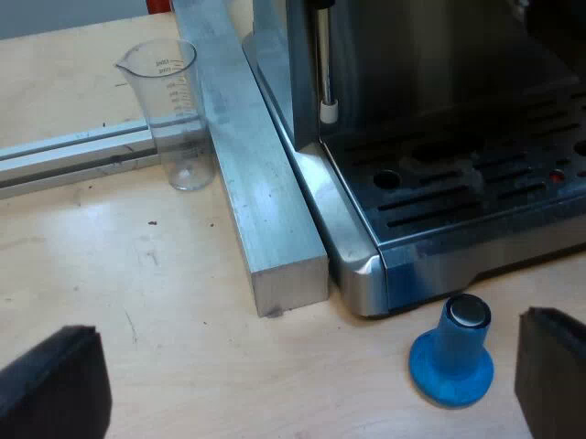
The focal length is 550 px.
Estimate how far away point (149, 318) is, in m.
0.387
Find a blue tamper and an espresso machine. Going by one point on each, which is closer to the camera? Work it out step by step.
Blue tamper: at (450, 363), depth ≈ 32.0 cm
Espresso machine: at (428, 116), depth ≈ 43.2 cm
Compare the depths: 32.0 < 43.2
Closer: blue tamper
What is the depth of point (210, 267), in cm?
41.6
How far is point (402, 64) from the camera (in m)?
0.396
